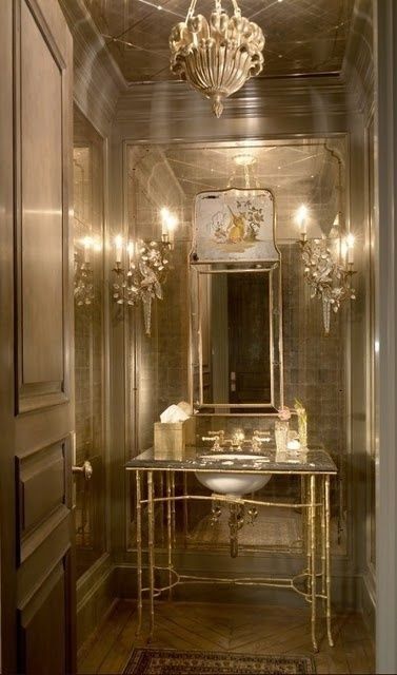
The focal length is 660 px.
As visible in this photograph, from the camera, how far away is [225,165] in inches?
144

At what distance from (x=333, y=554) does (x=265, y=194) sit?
1968 mm

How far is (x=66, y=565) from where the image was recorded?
1914 mm

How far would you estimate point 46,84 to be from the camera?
5.73 feet

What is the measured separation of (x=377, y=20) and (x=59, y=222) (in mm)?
997

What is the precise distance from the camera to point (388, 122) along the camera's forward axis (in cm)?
124

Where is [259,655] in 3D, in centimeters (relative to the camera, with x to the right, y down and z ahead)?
(27, 141, 294)

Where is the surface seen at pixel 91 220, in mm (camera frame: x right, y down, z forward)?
(-544, -590, 3357)

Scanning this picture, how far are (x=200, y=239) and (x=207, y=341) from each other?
0.56 meters

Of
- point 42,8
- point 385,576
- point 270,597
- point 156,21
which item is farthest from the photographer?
point 270,597

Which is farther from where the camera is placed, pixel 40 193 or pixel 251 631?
pixel 251 631

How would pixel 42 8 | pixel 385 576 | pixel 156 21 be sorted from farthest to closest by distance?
pixel 156 21 > pixel 42 8 > pixel 385 576

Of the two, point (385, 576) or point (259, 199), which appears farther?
point (259, 199)

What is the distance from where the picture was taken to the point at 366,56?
120 inches

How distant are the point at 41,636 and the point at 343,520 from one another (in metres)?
2.22

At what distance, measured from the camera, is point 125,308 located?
3.65 m

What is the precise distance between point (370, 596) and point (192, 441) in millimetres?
1179

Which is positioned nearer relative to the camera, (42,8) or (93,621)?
(42,8)

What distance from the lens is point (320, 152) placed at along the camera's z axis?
3.60 m

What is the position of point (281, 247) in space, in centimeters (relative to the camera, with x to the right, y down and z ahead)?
(45, -49, 361)

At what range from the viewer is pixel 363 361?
348 centimetres

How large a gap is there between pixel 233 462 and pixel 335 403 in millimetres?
746

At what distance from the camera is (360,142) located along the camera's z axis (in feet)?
11.5
